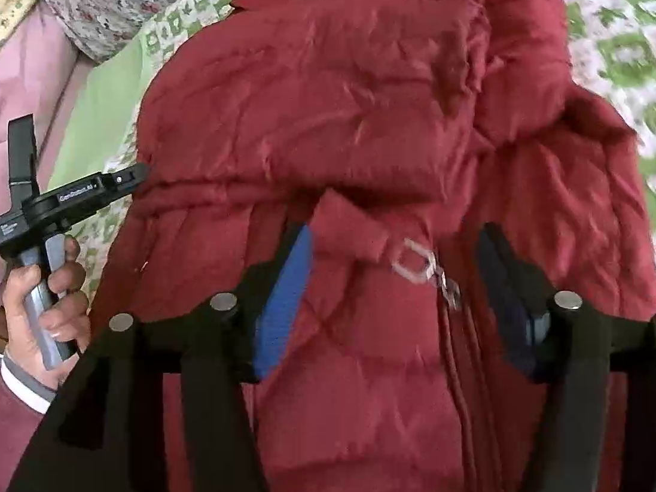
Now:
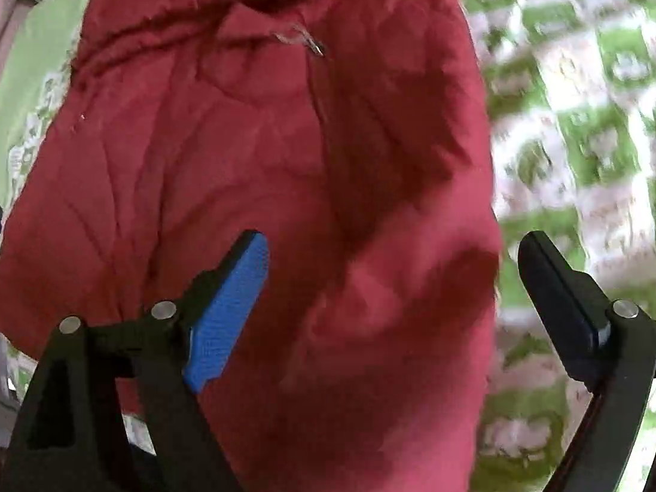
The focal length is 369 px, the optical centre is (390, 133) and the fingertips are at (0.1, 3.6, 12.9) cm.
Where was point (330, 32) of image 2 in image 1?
[465, 257]
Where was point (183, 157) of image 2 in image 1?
[273, 400]
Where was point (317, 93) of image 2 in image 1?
[455, 372]
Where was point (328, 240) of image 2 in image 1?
out of view
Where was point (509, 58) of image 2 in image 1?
out of view
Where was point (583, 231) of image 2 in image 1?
out of view
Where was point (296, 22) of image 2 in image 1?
[417, 235]
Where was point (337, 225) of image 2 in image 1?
out of view
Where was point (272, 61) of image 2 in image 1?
[389, 304]
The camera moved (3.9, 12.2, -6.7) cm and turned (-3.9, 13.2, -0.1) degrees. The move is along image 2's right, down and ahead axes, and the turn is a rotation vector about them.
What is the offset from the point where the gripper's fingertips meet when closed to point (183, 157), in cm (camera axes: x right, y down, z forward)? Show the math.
In image 1: (273, 400)
Lens distortion: too large to triangulate
Depth by eye ~ 22.2 cm
Right of the camera ~ -14.1 cm
Down from the camera ~ 1.6 cm
Offset = (right, down, depth) - fingertips = (-14.1, 1.6, 22.2) - (0.1, 3.6, 12.9) = (-14.2, -2.0, 9.3) cm
Between the fingers? no
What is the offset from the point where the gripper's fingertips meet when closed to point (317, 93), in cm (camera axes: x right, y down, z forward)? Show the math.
In image 1: (455, 372)
Lens distortion: too large to triangulate
Depth by eye ~ 21.0 cm
Right of the camera = (x - centre x) * depth / focal length = (317 - 390) * 21.0 / 369 = -4.2 cm
Down from the camera = (y - centre y) * depth / focal length = (93 - 133) * 21.0 / 369 = -2.3 cm
Offset = (right, down, depth) - fingertips = (-4.2, -2.3, 21.0) - (0.1, 3.6, 12.9) = (-4.3, -5.9, 8.1) cm
Between the fingers? no
